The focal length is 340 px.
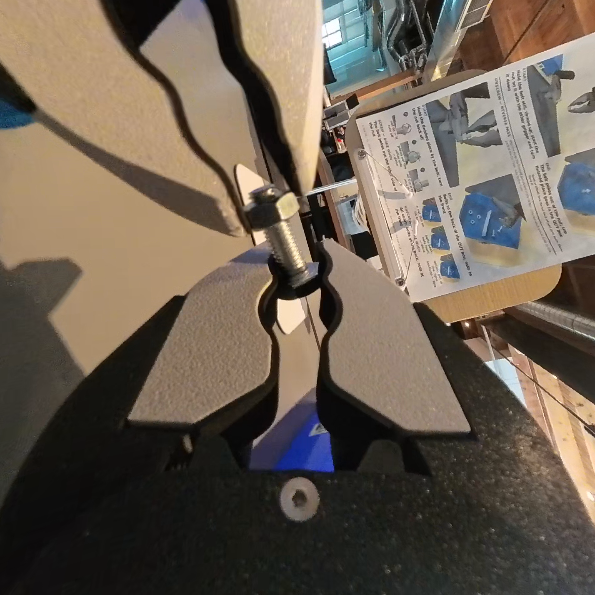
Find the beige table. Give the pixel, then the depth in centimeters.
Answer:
(91,210), 17.2 centimeters

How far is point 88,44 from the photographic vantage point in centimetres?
6.0

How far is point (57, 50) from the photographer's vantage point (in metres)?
0.059

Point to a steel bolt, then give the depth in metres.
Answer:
(283,245), 0.107 metres

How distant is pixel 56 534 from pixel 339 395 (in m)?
0.050

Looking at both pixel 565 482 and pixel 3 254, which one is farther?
pixel 3 254

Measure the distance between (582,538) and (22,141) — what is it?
21.5 cm

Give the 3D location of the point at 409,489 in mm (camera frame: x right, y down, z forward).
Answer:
(17, 29, 55)

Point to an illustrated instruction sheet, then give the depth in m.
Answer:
(524, 158), 0.450 m

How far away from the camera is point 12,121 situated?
7.9 centimetres

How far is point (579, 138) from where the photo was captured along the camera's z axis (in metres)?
0.436

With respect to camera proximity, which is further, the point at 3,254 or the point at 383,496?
the point at 3,254

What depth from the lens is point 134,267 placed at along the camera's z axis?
195mm

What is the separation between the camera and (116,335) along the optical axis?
172mm

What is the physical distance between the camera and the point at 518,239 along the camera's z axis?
0.463m

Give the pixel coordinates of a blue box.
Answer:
(294, 444)

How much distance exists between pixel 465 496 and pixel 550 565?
0.47 inches

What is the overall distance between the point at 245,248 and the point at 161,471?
32.6 centimetres

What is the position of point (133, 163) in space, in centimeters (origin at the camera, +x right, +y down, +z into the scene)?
(-3.7, -3.1, 7.4)

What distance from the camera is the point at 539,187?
1.485ft

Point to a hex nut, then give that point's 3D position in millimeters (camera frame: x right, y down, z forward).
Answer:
(271, 210), at (-8, -27, 98)
